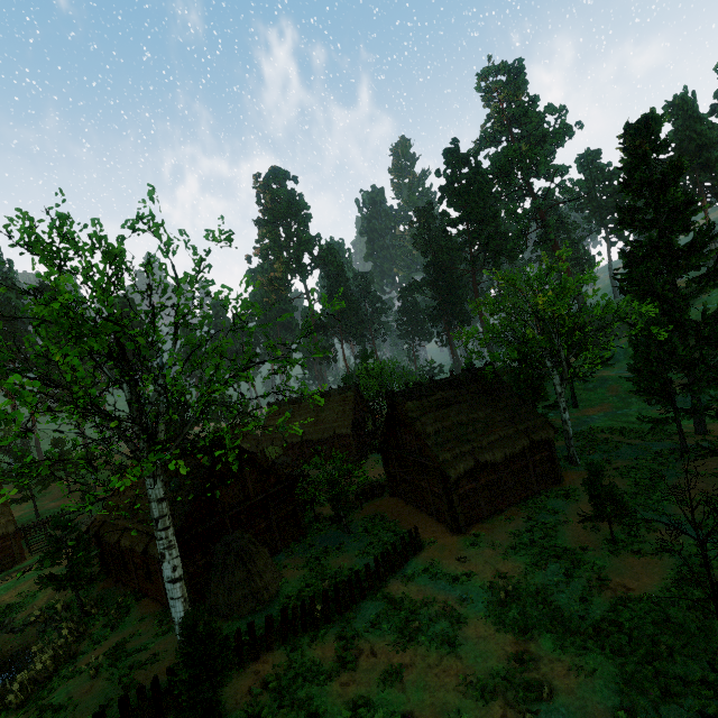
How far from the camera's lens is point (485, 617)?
1328 centimetres

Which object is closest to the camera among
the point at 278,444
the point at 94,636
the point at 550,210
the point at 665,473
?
the point at 94,636

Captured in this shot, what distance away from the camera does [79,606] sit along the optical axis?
2136cm

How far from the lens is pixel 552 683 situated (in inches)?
402

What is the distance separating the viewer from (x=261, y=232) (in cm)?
7562

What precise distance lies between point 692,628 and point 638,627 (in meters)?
1.33

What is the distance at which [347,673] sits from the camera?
1226 cm

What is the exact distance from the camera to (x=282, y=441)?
1645 inches

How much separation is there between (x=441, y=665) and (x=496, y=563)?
5.71m

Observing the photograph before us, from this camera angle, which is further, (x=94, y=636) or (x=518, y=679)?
(x=94, y=636)

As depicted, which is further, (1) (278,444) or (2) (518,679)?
(1) (278,444)

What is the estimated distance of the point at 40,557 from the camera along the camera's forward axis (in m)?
20.9

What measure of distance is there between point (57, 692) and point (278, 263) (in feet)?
217

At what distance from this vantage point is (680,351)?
830 inches

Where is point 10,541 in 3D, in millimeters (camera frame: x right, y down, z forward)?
(-31565, 16520, 32531)

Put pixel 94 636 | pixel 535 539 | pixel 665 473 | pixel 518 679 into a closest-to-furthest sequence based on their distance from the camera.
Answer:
pixel 518 679, pixel 535 539, pixel 94 636, pixel 665 473

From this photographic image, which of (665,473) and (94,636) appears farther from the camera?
(665,473)

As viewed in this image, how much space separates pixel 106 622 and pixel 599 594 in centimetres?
2463

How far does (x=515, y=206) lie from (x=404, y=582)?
193ft

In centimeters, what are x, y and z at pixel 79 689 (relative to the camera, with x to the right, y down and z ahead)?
(-1036, 1222, 1328)

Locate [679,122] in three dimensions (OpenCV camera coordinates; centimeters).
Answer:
(5523, -4072, 6191)

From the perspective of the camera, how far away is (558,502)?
20234 mm

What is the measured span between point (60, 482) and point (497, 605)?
1599 centimetres
